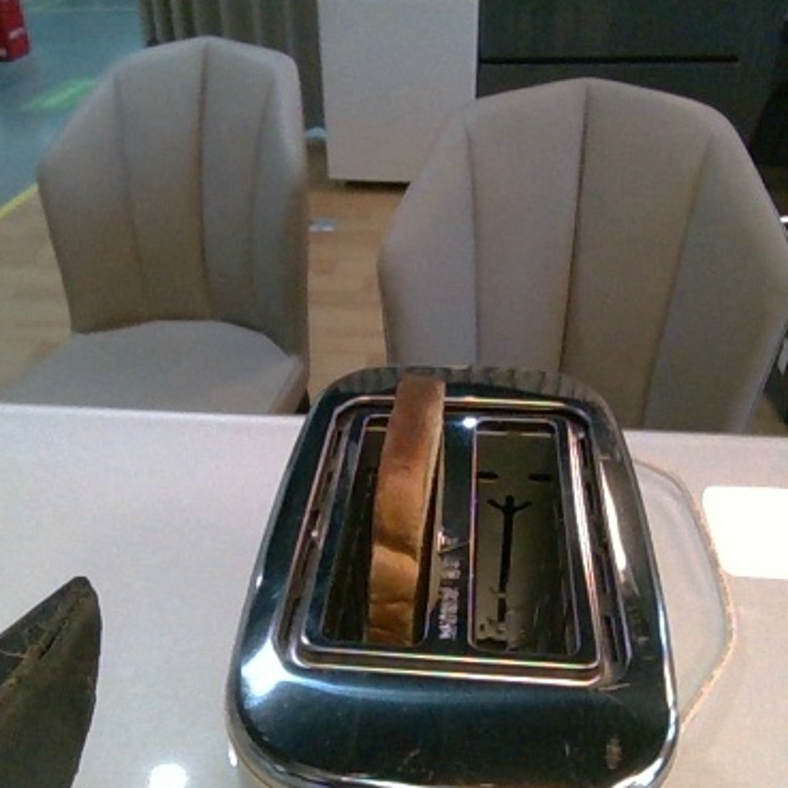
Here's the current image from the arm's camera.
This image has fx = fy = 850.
To grasp the toaster, the jaws have to slide right.
Distance from the fingertips to the bread: 21.9 cm.
To bring the jaws onto the toaster vertically in the wrist view, the gripper should travel 14.3 cm down.
Measured from the camera, the toaster is 25.3 cm away.
